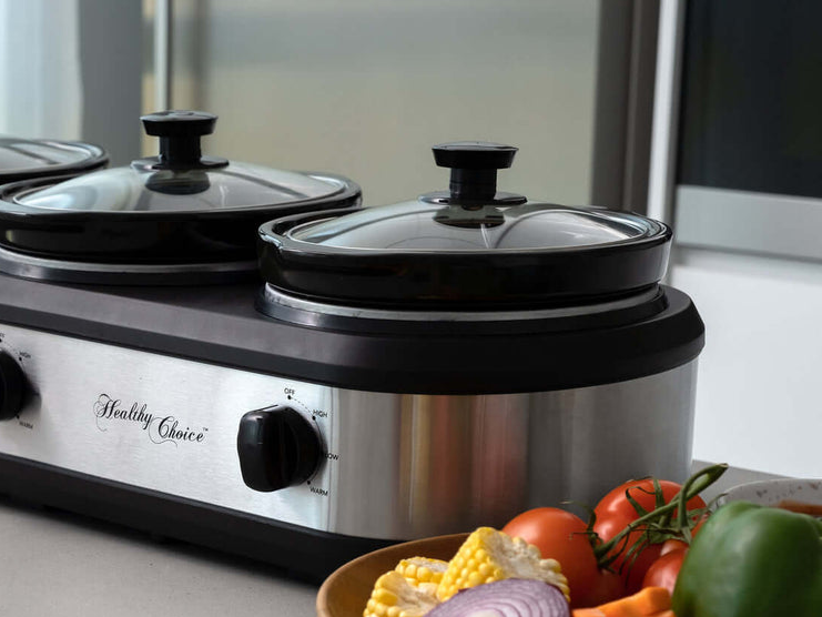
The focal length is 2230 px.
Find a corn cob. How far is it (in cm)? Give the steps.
Location: (497, 563)
Edge pixels: (448, 564), (558, 562)
Span in the image = √((558 − 448)² + (564 − 562)²) = 110 px
Physical span ≈ 4.8 cm
Depth = focal length × physical span ÷ span in the image = 2230 × 4.8 ÷ 110 = 97.3 cm
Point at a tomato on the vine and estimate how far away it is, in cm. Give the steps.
Location: (629, 513)
Edge pixels: (617, 570), (652, 481)
Span in the image = √((652 − 617)² + (570 − 481)²) = 96 px
Physical span ≈ 4.5 cm
Depth = focal length × physical span ÷ span in the image = 2230 × 4.5 ÷ 96 = 104.5 cm
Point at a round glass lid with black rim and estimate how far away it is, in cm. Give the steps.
Location: (465, 245)
Edge pixels: (261, 253), (670, 239)
Span in the image = √((670 − 261)² + (253 − 239)²) = 409 px
Physical span ≈ 20.3 cm
Depth = focal length × physical span ÷ span in the image = 2230 × 20.3 ÷ 409 = 110.7 cm
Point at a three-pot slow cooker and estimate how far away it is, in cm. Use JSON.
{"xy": [237, 365], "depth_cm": 112.5}
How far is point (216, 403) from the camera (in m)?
1.141
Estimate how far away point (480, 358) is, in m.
1.064
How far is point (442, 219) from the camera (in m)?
1.124
